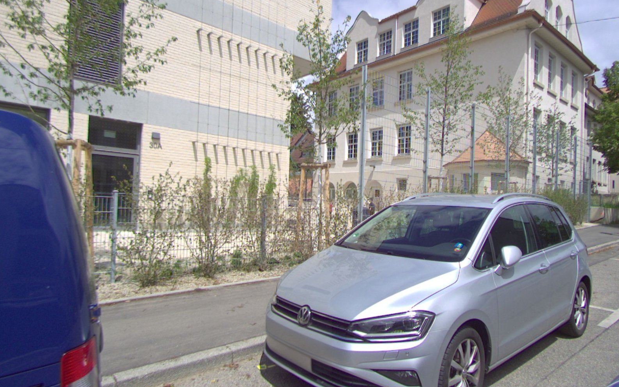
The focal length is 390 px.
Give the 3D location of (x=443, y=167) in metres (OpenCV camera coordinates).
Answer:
(10.06, -1.74, 26.43)

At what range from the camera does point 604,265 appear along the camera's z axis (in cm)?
875

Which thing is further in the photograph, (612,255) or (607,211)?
(607,211)

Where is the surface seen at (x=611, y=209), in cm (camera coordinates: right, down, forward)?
(1601, 80, 1930)

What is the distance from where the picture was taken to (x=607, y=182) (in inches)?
1803

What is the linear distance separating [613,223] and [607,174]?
115 ft

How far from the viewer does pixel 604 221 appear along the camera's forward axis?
62.3 ft

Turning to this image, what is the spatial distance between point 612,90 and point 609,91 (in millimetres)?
544

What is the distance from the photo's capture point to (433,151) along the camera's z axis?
1098 inches

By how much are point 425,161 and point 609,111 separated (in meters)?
18.5

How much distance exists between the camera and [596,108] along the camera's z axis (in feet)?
135

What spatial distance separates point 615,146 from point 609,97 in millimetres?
5686

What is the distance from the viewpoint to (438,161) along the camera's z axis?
1078 inches

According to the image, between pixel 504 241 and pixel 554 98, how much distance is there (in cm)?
2659

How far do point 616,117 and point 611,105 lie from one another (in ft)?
3.39

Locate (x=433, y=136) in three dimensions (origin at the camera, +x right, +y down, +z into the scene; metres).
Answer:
(9.91, -3.96, 27.86)

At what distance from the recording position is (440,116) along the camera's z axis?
1053 inches

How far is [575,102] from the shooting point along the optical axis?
27.7 metres

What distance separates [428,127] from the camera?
28.2 metres
